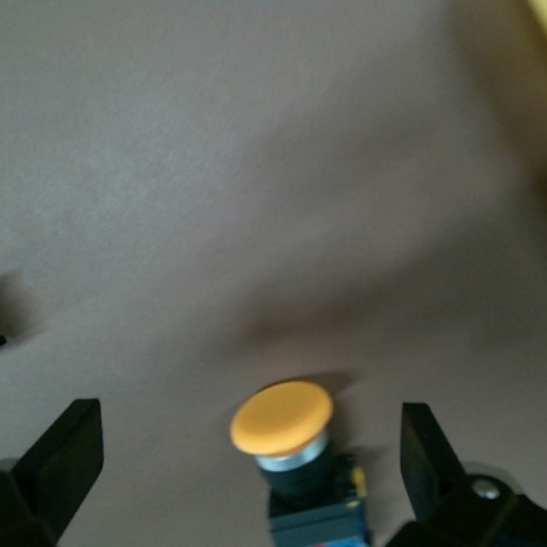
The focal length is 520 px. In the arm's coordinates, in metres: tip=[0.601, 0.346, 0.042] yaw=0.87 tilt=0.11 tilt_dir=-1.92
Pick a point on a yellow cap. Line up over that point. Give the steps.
Yellow cap: pixel (280, 421)
Where the gripper would land: (274, 359)
Error right in the picture ≈ 0.005 m
Error up in the picture ≈ -0.015 m
Picture right, in the arm's axes = (cos(yaw), sin(yaw)) = (cos(0.87), sin(0.87)) = (0.645, 0.764)
Picture up, in the arm's axes = (-sin(yaw), cos(yaw)) = (-0.764, 0.645)
Move = error right × picture right + error up × picture up = 0.005 × (0.645, 0.764) + (-0.015) × (-0.764, 0.645) = (0.015, -0.006) m
New position = tip + move = (0.601, 0.346) + (0.015, -0.006) = (0.616, 0.340) m
Length of the move = √(0.015² + (-0.006)²) = 0.016 m
Lined up before the move (within 0.02 m)? 0.016 < 0.02, so yes
